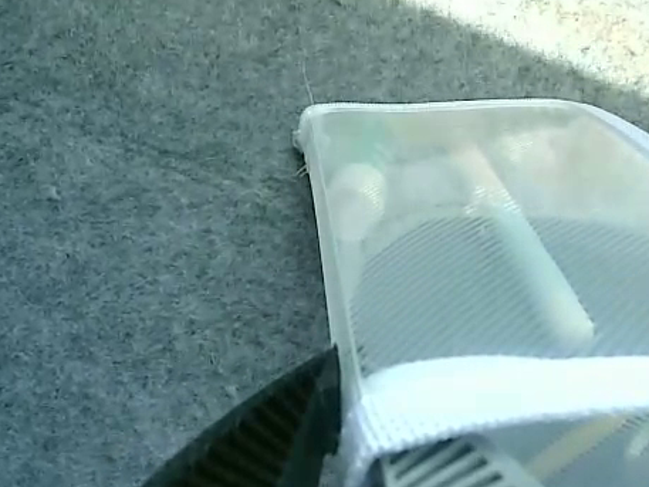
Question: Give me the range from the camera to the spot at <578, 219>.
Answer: Maybe 10 inches.

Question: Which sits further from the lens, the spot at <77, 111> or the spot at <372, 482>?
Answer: the spot at <77, 111>

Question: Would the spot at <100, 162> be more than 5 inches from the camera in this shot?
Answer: Yep.

